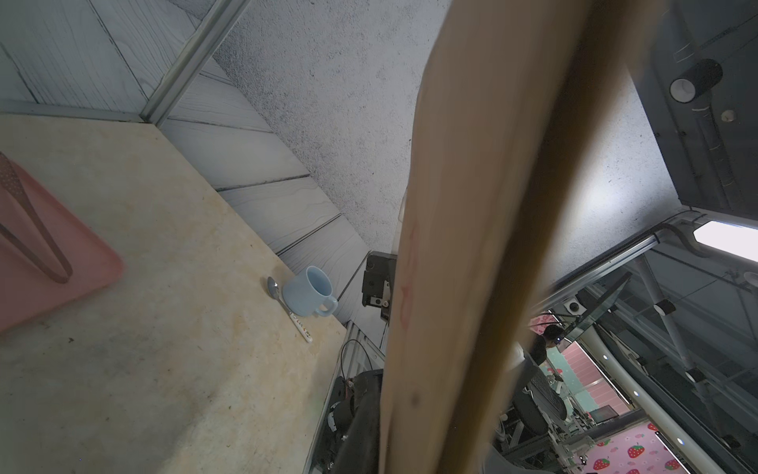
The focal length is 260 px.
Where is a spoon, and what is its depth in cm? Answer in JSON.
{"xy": [274, 293], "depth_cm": 65.2}
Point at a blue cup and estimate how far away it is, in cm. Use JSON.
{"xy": [306, 292], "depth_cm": 66.4}
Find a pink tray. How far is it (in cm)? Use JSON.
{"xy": [85, 251], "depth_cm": 38.2}
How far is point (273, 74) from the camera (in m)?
0.644
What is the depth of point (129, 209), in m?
0.473
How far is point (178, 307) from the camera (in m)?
0.446
